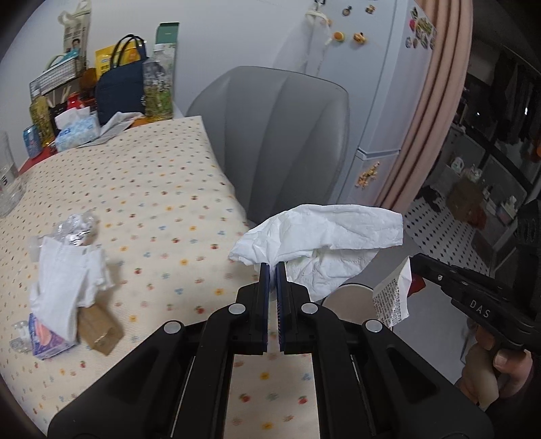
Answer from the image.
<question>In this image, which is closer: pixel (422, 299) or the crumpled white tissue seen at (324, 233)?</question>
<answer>The crumpled white tissue seen at (324, 233)</answer>
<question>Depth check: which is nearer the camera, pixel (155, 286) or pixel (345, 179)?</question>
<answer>Pixel (155, 286)</answer>
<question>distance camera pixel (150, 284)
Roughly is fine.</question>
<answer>~172 mm</answer>
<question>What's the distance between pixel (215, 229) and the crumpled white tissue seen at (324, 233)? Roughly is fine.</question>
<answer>~147 mm</answer>
